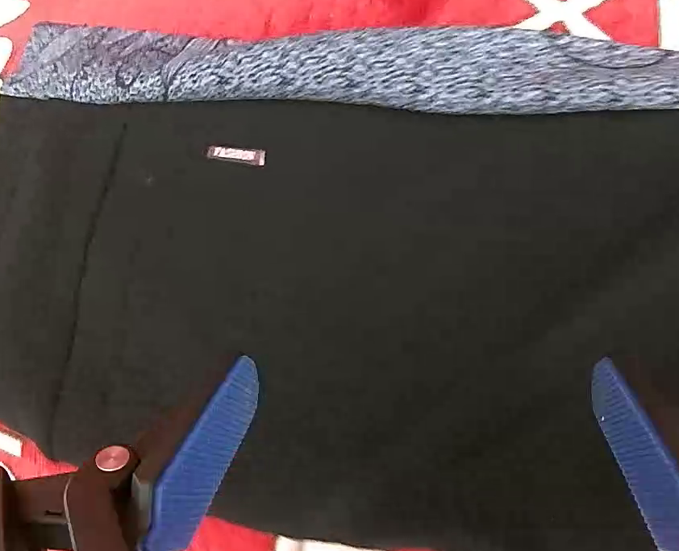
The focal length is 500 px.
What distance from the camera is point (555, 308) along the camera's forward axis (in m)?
0.13

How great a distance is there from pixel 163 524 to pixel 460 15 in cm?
21.3

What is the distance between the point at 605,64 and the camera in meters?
0.14

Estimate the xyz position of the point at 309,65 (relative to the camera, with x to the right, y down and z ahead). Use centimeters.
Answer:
(-1.2, -7.3, 16.4)

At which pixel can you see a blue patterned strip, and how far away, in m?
[418,72], 0.159 m

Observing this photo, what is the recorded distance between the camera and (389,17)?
0.19m

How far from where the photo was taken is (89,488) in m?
0.07

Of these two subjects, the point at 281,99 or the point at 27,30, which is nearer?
the point at 281,99

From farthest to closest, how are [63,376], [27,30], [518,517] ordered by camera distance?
[27,30] > [63,376] > [518,517]

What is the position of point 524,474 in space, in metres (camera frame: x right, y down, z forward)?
(0.049, 0.057, 0.123)

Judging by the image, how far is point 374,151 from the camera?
0.519 ft

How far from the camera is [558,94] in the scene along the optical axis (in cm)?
14.6

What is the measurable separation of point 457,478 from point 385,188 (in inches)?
3.52

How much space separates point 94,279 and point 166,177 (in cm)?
4.5

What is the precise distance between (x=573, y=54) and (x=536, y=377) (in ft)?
0.37

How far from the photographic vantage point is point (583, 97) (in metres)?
0.14

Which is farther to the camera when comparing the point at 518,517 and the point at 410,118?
the point at 410,118

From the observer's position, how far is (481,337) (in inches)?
5.29
